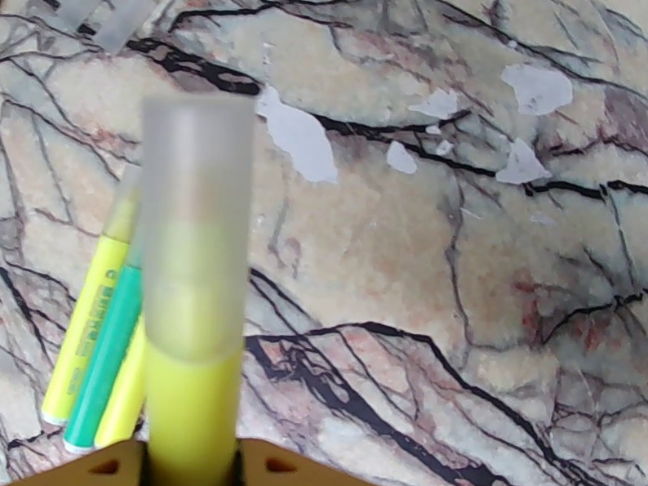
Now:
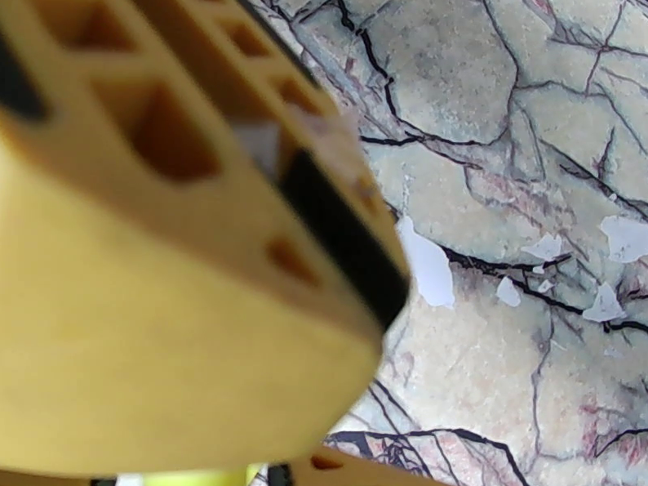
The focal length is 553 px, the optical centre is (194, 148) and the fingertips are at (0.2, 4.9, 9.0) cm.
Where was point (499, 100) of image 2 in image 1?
out of view
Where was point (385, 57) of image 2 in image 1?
out of view
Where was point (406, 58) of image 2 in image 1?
out of view
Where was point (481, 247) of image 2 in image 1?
[361, 110]
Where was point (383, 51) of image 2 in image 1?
out of view
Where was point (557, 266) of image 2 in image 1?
[456, 124]
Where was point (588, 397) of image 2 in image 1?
[519, 273]
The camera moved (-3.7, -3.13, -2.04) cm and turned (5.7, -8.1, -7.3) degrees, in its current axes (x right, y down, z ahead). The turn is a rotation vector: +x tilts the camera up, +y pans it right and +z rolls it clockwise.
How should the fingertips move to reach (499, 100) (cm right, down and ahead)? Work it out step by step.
In image 1: out of view, so can't triangulate
Estimated depth ≈ 26.3 cm
Right of the camera ≈ 16.6 cm
Down from the camera ≈ -2.6 cm
From the fingertips = (right, down, depth) − fingertips = (16.6, -2.6, 26.3) − (0.2, 4.9, 9.0) = (16.4, -7.5, 17.3) cm
Between the fingers? no
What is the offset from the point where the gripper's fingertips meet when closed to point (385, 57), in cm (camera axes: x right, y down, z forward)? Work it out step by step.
In image 1: out of view, so can't triangulate
Estimated depth ≈ 30.2 cm
Right of the camera ≈ 11.1 cm
Down from the camera ≈ -5.3 cm
From the fingertips = (right, down, depth) − fingertips = (11.1, -5.3, 30.2) − (0.2, 4.9, 9.0) = (10.9, -10.2, 21.2) cm
Between the fingers? no
